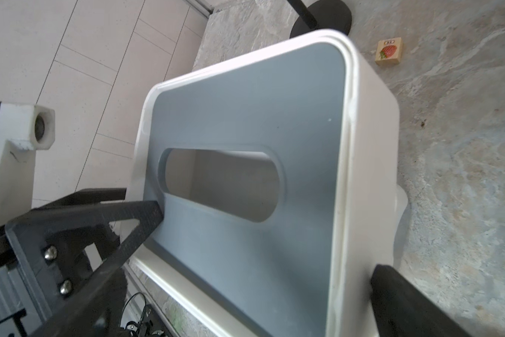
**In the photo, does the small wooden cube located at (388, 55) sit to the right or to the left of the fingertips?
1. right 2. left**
1.

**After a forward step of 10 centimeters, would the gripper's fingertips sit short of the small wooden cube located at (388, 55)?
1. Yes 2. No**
1.

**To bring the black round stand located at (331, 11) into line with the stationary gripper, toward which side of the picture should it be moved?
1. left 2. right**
1.

